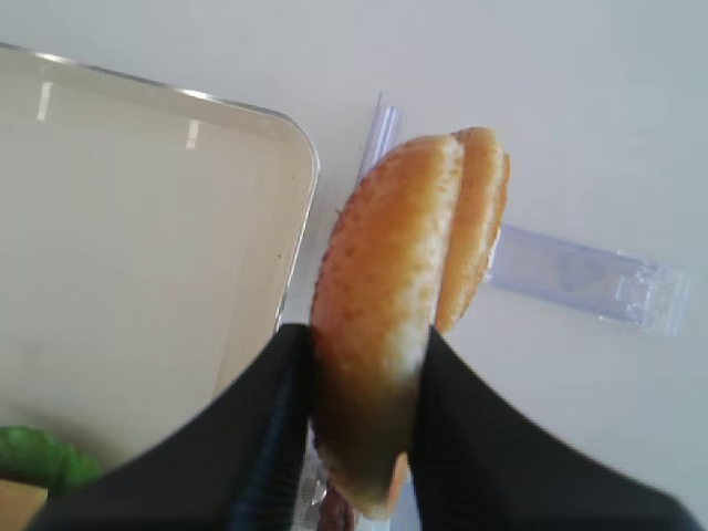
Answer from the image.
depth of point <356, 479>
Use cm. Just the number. 11
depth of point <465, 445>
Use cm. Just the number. 7
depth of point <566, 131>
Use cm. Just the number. 29
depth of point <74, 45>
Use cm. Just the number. 30
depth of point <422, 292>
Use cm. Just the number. 10
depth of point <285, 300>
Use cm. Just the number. 30
